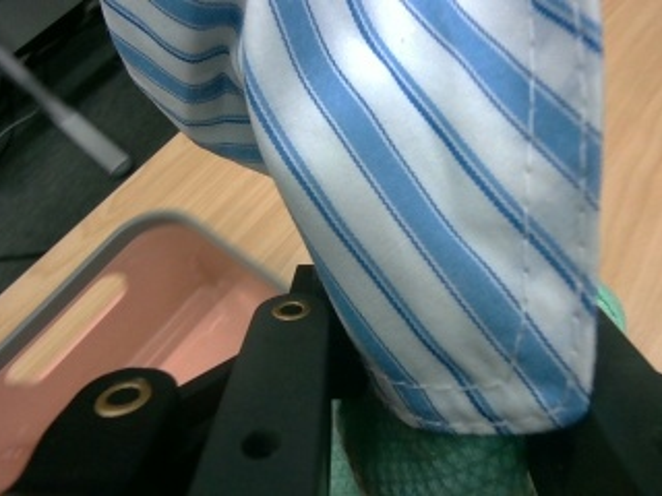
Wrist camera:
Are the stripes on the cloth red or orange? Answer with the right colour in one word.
Blue
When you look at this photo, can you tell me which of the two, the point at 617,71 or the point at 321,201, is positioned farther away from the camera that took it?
the point at 617,71
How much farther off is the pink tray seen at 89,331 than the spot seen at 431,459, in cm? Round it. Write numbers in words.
twenty-three centimetres
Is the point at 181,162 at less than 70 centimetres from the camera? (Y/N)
Y
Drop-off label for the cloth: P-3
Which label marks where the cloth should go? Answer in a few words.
Label P-3
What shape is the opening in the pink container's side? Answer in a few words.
A long, rounded slot
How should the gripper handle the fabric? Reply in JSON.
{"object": "fabric", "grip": "gentle but secure pinch", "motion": "lift slowly", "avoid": "snagging or tugging hard"}
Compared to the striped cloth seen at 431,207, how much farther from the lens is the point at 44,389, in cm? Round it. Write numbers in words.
twenty-four centimetres
